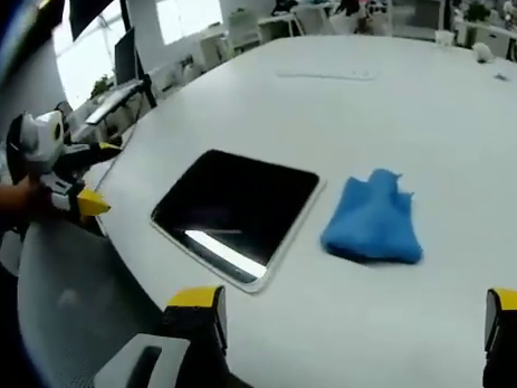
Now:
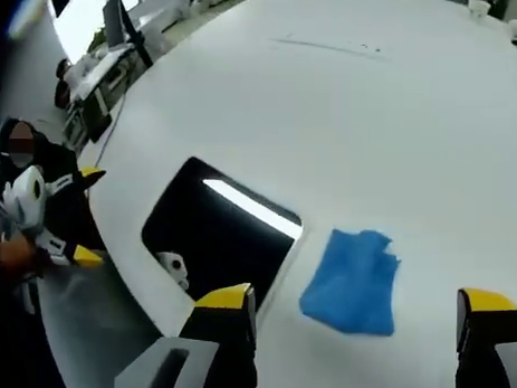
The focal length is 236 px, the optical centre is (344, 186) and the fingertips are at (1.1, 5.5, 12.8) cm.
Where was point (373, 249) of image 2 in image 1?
[386, 185]
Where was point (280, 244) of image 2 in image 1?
[299, 196]
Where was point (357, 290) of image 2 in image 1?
[379, 219]
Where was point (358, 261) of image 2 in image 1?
[375, 194]
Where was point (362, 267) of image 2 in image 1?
[380, 199]
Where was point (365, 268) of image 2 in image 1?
[382, 199]
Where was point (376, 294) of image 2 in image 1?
[398, 222]
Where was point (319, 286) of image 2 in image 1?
[341, 219]
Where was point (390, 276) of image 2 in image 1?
[407, 209]
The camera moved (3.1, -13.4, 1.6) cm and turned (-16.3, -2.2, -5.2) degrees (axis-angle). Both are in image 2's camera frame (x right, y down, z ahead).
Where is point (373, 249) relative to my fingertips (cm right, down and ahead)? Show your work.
Same point in image 1: (386, 185)
Lens distortion: small
Without the rotation = (386, 185) rotated by (16.3, 2.2, 5.2) degrees = (400, 120)
Parallax in y = 120 - 249 = -129 px
Pixels from centre = 120 - 186 = -66 px
Depth = (focal length * move down - pixels from centre * move ahead) / parallax = (236 * (-13.4) - (-66) * 1.6) / (-129) = (-3162.4 - (-105.6)) / (-129) = -3056.8 / (-129) = 23.7 cm
Right of the camera ~ 3.0 cm
Down from the camera ~ 6.6 cm
From the fingertips = (right, down, depth) - fingertips = (3.0, 6.6, 23.7) - (1.1, 5.5, 12.8) = (1.9, 1.1, 10.9) cm
If I closed now, would that point be between the fingertips? no
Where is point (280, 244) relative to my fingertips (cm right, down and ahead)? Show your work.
Same point in image 1: (299, 196)
Lens distortion: small
Without the rotation = (299, 196) rotated by (16.3, 2.2, 5.2) degrees = (309, 124)
Parallax in y = 124 - 244 = -120 px
Pixels from centre = 124 - 186 = -62 px
Depth = (focal length * move down - pixels from centre * move ahead) / parallax = (236 * (-13.4) - (-62) * 1.6) / (-120) = (-3162.4 - (-99.2)) / (-120) = -3063.2 / (-120) = 25.5 cm
Right of the camera ~ -7.2 cm
Down from the camera ~ 6.6 cm
From the fingertips = (right, down, depth) - fingertips = (-7.2, 6.6, 25.5) - (1.1, 5.5, 12.8) = (-8.3, 1.1, 12.7) cm
If I closed now, would that point be between the fingertips? no
